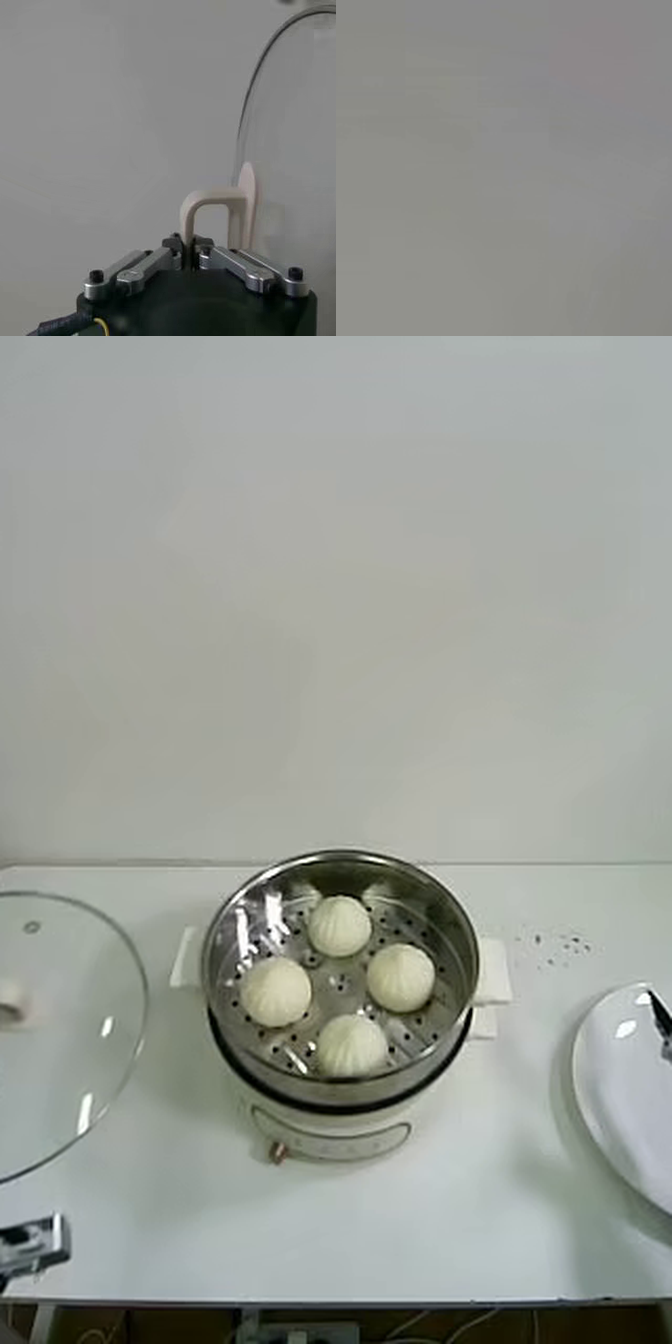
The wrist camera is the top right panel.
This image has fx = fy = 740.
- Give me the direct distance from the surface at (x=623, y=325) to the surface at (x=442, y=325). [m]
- Approximately 0.150 meters.
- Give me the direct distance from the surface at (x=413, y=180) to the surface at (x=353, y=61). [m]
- Approximately 0.115 meters.
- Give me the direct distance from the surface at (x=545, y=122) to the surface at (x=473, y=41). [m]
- Approximately 0.089 meters.
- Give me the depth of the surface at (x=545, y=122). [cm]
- Roughly 60.1 centimeters from the viewpoint.
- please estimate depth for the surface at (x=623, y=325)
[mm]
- Its depth is about 577 millimeters.
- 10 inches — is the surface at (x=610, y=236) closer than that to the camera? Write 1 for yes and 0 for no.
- 0
